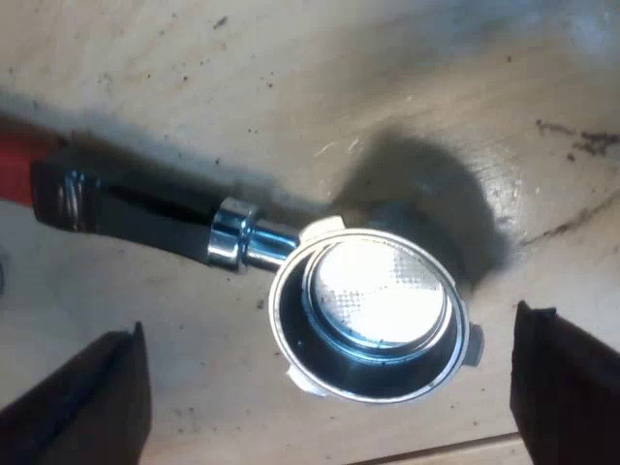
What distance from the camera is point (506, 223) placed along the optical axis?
0.607 feet

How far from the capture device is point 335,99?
0.19m

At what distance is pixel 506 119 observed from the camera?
0.17 metres

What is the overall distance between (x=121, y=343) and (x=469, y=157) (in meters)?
0.12

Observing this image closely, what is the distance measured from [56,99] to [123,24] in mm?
45

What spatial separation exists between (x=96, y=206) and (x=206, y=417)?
0.378ft

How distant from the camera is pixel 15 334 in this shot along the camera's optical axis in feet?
0.97

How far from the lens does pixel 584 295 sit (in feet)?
0.61

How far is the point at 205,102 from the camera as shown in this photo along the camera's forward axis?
0.675 feet

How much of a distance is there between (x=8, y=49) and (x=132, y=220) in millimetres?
88

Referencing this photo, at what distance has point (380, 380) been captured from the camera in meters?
0.18

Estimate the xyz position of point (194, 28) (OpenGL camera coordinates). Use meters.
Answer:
(-0.041, 0.071, -0.196)

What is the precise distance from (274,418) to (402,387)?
0.310 ft

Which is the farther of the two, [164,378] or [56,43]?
[164,378]

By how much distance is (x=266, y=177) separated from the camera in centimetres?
20.9

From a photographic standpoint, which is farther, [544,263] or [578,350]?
[544,263]

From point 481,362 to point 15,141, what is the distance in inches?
7.41

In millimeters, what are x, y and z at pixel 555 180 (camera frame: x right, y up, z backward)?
(69, 18, -175)

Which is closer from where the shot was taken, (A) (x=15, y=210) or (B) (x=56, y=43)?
(B) (x=56, y=43)

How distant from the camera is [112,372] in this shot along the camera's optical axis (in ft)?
0.31

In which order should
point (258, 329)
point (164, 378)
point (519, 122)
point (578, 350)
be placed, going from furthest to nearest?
point (164, 378) → point (258, 329) → point (519, 122) → point (578, 350)

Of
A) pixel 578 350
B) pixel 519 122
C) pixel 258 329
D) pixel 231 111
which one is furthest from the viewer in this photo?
pixel 258 329

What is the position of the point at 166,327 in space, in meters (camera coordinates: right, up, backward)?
(-0.066, -0.037, -0.257)
